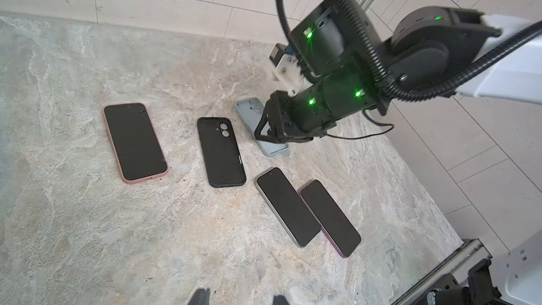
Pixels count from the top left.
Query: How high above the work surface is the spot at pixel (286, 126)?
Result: roughly 151 millimeters
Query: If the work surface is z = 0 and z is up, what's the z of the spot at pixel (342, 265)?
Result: roughly 0 millimeters
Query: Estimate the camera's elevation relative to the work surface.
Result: roughly 369 millimeters
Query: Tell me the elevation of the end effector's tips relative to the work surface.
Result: roughly 269 millimeters
